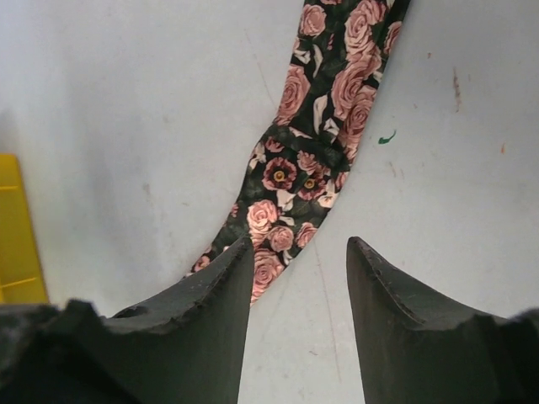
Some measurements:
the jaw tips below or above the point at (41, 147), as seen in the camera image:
below
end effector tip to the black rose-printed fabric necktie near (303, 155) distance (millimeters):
97
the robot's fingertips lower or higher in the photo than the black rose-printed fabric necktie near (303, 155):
lower
